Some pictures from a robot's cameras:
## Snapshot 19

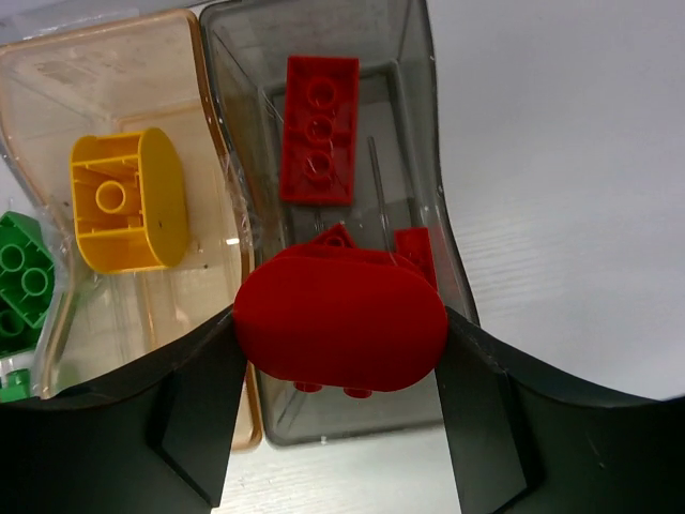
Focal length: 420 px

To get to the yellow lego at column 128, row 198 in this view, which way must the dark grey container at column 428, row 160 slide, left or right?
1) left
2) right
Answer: 1) left
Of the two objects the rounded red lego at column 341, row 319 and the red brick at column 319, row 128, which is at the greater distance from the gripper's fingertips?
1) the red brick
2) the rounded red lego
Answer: 1) the red brick
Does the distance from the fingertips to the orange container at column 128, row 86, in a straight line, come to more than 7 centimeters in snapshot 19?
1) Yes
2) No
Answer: 1) Yes
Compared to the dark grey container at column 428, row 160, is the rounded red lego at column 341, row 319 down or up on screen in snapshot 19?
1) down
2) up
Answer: 1) down
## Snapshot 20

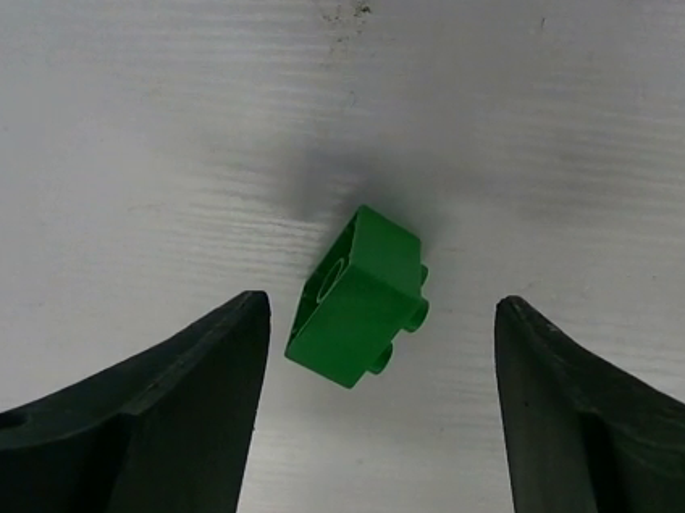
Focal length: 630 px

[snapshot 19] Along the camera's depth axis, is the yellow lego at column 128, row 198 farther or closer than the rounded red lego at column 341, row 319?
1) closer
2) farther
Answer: 2) farther
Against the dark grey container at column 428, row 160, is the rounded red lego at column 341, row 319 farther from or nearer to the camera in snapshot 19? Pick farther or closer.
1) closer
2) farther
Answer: 1) closer
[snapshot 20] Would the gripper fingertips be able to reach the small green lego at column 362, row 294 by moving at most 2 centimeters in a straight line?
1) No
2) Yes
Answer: 2) Yes
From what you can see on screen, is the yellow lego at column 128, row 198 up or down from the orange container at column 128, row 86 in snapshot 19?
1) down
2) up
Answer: 1) down
